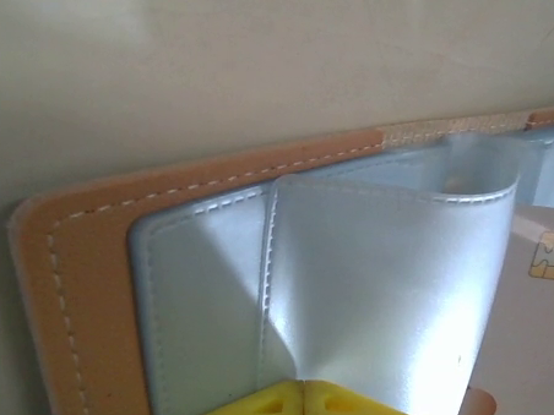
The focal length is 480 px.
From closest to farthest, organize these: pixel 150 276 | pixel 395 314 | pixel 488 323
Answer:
1. pixel 150 276
2. pixel 395 314
3. pixel 488 323

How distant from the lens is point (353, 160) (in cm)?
8.0

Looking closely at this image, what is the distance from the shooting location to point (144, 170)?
0.202ft

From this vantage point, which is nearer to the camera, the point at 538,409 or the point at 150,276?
the point at 150,276

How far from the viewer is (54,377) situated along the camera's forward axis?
0.06 m

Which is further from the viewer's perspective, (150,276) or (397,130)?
(397,130)

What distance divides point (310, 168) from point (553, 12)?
7.1cm

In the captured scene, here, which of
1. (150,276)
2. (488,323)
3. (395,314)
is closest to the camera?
(150,276)

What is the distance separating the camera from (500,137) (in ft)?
0.31

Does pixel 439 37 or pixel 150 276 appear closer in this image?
pixel 150 276

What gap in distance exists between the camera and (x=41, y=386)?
0.07m

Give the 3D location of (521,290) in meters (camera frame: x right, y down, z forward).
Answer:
(0.054, 0.018, 0.102)

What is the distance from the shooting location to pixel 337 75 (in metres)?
0.08

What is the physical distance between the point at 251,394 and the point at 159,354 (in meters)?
0.02

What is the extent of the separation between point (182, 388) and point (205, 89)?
4.5cm

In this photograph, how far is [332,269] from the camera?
7.8 centimetres

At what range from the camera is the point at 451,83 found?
0.302 feet

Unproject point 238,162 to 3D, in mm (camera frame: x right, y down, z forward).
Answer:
(-5, -6, 68)

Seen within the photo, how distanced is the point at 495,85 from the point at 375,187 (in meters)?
0.05

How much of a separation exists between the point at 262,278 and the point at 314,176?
0.02m

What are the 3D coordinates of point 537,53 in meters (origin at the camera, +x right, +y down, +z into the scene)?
(0.057, -0.034, 0.105)

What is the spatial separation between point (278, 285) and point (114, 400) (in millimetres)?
29

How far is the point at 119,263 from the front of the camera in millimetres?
61
